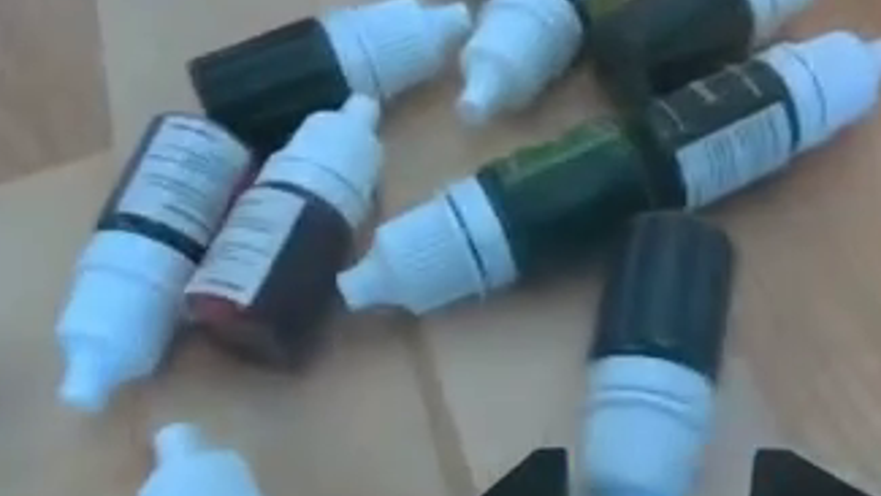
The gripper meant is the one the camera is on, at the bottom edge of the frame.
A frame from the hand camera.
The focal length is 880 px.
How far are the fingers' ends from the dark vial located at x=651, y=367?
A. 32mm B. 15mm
B
